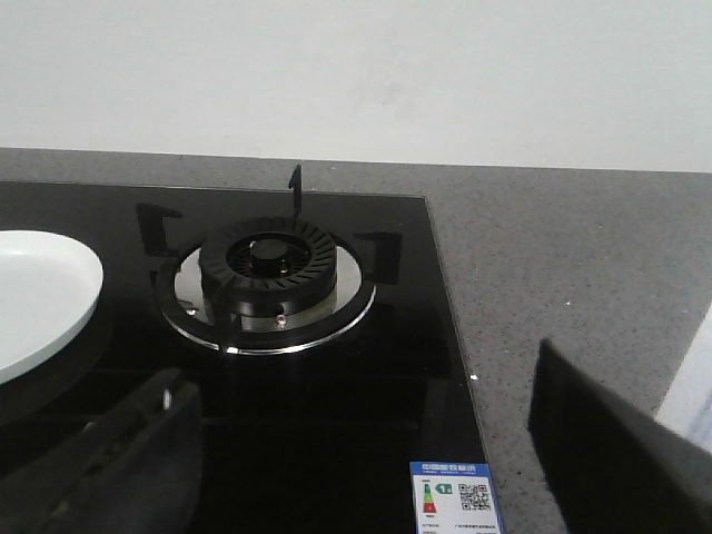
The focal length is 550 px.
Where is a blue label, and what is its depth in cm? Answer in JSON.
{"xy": [455, 494], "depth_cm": 30.4}
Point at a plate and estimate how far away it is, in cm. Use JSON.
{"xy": [39, 296], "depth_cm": 41.6}
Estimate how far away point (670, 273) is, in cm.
51.2
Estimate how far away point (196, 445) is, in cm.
9.8
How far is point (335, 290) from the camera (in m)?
0.438
